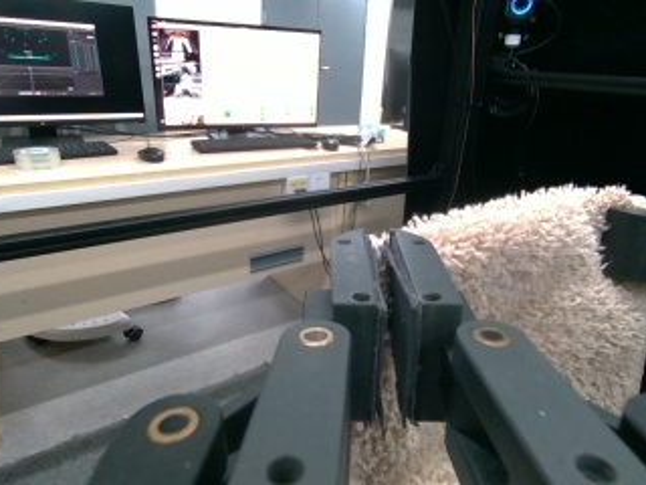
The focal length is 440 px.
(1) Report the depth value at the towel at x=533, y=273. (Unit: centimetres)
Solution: It's 14.9 centimetres away.
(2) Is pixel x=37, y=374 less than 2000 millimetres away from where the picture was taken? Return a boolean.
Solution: true
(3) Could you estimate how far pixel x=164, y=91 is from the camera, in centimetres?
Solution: 143.8 centimetres, roughly.
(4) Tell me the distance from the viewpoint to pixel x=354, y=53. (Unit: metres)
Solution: Somewhere near 3.558 metres.
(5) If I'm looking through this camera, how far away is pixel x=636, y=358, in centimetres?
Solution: It's roughly 15.9 centimetres from the lens.
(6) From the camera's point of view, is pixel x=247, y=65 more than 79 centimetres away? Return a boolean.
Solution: true
